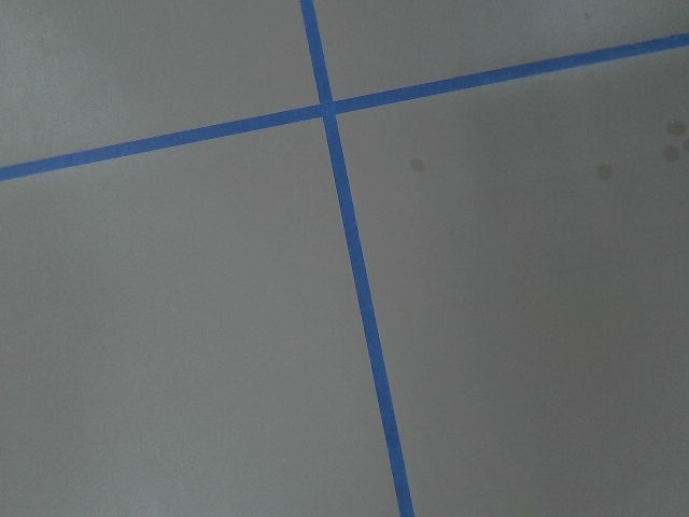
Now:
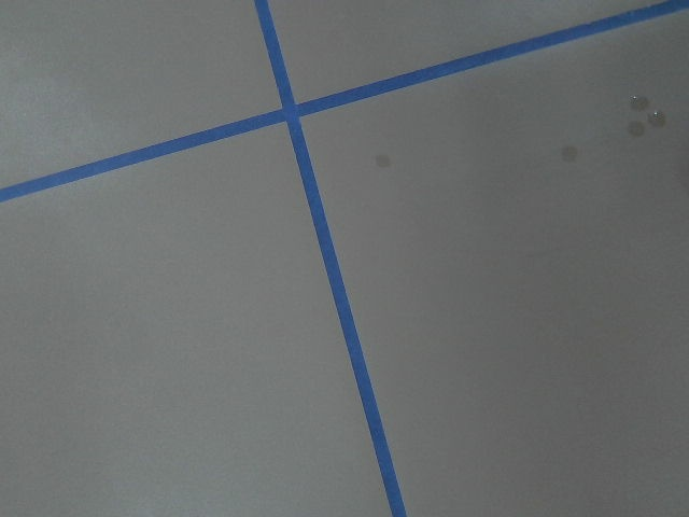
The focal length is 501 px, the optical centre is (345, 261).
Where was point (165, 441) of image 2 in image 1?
[176, 432]
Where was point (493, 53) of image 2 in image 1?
[536, 65]
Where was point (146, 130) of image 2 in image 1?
[178, 115]
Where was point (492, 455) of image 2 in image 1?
[505, 467]
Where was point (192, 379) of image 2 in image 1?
[208, 372]
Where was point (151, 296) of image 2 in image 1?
[172, 285]
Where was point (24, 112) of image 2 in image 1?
[51, 86]
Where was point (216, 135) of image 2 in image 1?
[250, 125]
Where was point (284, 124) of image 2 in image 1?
[320, 120]
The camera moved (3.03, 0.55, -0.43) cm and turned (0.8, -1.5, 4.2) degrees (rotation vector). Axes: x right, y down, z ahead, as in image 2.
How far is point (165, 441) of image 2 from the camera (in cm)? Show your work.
Match in image 1: (176, 432)
Lens distortion: small
Without the rotation = (176, 432) rotated by (-0.8, 1.5, -4.2) degrees = (203, 450)
Shift in x = 203 - 165 = 38 px
Pixels from centre = 203 - 345 = -142 px
Depth = (focal length * move right - pixels from centre * move ahead) / shift = (501 * 3.03 - (-142) * (-0.43)) / 38 = (1518.03 - 61.06) / 38 = 1456.97 / 38 = 38.3 cm
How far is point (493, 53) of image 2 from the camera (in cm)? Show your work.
Match in image 1: (536, 65)
Lens distortion: small
Without the rotation = (536, 65) rotated by (-0.8, 1.5, -4.2) degrees = (535, 57)
Shift in x = 535 - 493 = 42 px
Pixels from centre = 535 - 345 = 190 px
Depth = (focal length * move right - pixels from centre * move ahead) / shift = (501 * 3.03 - 190 * (-0.43)) / 42 = (1518.03 - (-81.7)) / 42 = 1599.73 / 42 = 38.1 cm
